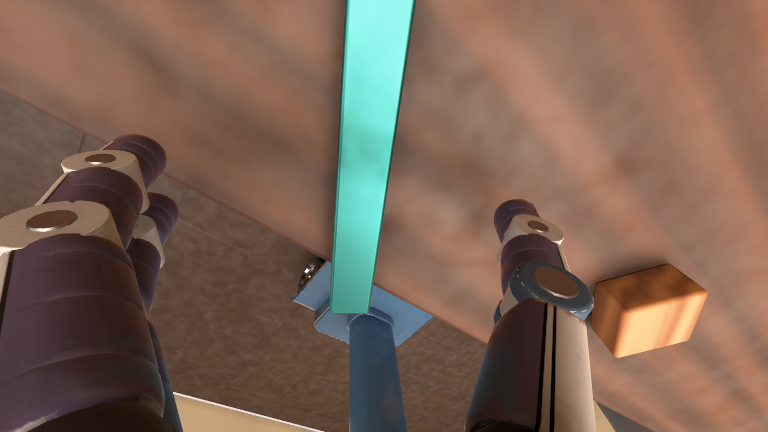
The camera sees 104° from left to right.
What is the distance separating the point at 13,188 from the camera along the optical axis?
1.038 metres

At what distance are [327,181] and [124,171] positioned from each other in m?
0.079

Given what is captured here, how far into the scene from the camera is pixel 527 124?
0.471ft

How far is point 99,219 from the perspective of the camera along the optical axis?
63mm

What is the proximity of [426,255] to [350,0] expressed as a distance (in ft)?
0.424

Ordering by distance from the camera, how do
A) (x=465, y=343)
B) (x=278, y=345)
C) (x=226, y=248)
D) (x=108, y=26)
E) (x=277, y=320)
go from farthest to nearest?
(x=465, y=343)
(x=278, y=345)
(x=277, y=320)
(x=226, y=248)
(x=108, y=26)

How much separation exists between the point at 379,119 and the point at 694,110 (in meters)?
0.155

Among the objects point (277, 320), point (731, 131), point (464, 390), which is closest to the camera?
point (731, 131)

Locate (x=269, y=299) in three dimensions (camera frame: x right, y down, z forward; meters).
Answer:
(-0.531, 0.387, 1.412)

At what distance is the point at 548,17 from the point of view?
121 millimetres

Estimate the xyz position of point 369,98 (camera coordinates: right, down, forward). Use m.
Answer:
(-0.006, -0.046, 0.118)

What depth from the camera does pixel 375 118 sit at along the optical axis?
0.122 meters

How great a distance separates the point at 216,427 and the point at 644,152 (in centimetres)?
230.1

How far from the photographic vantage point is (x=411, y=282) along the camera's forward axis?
0.191 meters

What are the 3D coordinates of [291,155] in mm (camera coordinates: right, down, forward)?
(-43, -28, 142)

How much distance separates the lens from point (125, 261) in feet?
0.202

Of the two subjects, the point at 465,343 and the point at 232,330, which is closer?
the point at 232,330

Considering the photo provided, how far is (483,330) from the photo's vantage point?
0.223m

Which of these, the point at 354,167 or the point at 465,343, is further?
the point at 465,343

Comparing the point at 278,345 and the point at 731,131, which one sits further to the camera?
the point at 278,345

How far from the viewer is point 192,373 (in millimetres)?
1649

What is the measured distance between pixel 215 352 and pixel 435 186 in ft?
5.993

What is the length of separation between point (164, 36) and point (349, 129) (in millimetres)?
76
